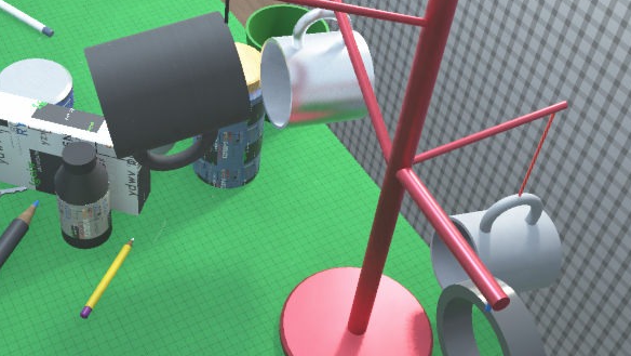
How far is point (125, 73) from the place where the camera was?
1.509 ft

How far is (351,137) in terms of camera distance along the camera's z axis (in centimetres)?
160.2

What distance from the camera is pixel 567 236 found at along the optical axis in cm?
118.4

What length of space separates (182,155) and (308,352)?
28.8cm

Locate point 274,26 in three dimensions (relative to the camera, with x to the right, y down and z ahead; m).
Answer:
(-0.045, -0.169, 0.962)

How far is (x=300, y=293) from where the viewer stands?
0.81 meters

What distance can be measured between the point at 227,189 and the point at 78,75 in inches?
9.72

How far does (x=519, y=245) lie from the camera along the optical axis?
0.75 meters

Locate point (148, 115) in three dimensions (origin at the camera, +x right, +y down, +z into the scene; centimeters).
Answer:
(-9.0, -3.4, 46.5)

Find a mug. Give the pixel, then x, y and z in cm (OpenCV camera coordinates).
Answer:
(170, 89), at (-7.8, -4.8, 46.4)

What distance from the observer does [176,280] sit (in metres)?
0.81

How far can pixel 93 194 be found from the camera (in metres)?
0.78

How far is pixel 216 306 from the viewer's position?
2.627ft
